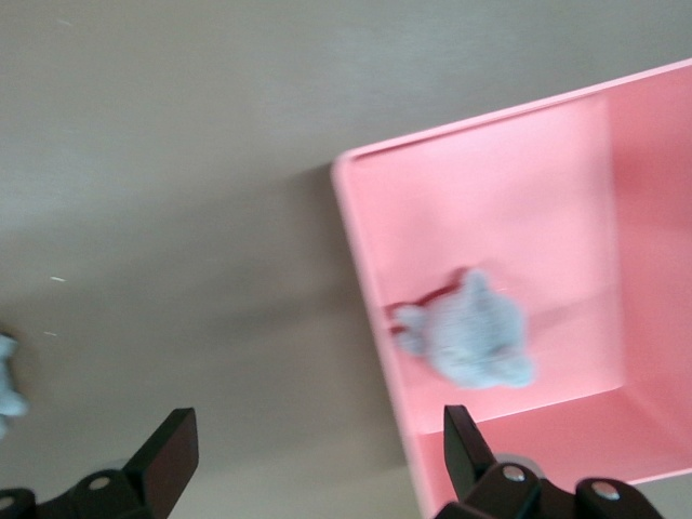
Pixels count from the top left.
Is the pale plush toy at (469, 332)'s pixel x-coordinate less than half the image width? no
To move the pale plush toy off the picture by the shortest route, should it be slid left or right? right
